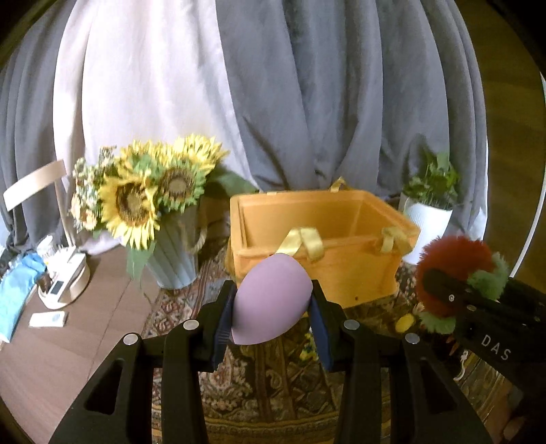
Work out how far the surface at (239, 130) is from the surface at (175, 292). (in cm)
Looks like 38.8 cm.
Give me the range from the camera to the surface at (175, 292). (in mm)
About 357 mm.
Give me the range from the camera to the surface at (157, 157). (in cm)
Maybe 24.3 cm.
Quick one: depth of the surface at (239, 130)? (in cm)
It's roughly 46.2 cm from the lens.
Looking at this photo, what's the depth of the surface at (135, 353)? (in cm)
Somewhere near 5.4 cm.
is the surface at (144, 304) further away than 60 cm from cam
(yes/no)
No
